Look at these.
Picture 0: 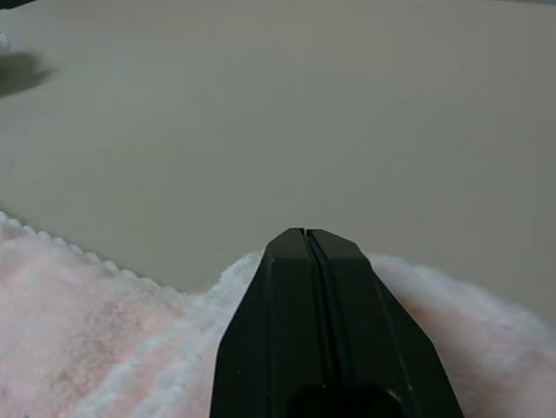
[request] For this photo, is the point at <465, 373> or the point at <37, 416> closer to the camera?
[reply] The point at <465, 373>.
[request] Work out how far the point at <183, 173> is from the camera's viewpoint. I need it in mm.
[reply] Roughly 228 millimeters.
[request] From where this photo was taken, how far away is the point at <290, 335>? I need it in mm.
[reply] Roughly 63 millimeters.
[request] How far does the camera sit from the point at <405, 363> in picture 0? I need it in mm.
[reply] Roughly 62 millimeters.
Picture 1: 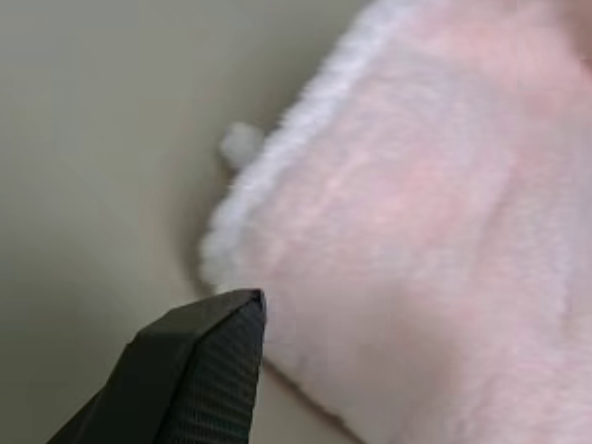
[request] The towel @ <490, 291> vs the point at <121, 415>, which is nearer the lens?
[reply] The point at <121, 415>.
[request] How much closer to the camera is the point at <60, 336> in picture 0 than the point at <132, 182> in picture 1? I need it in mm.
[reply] 43 millimeters.
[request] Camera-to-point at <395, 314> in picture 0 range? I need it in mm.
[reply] Roughly 69 millimeters.
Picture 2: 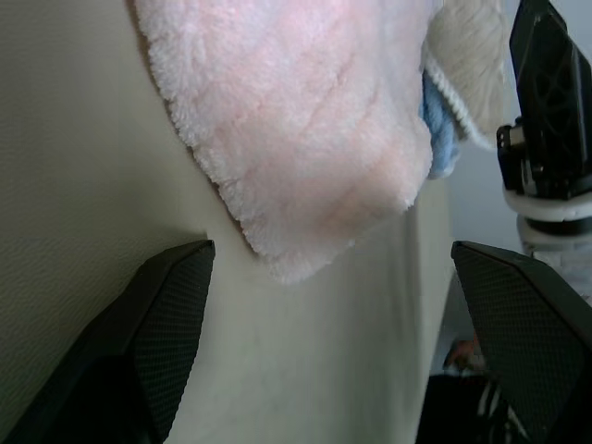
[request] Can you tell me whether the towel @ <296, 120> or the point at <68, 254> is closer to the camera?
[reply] The point at <68, 254>.
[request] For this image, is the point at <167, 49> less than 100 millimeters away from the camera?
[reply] Yes.
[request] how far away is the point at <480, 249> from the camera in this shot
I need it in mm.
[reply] Roughly 89 millimeters.
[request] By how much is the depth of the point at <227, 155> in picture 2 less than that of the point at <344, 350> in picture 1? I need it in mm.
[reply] 78 millimeters.
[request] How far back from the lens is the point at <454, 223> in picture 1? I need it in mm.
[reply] Roughly 181 millimeters.
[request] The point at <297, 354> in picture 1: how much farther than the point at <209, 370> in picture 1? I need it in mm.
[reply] Roughly 90 millimeters.
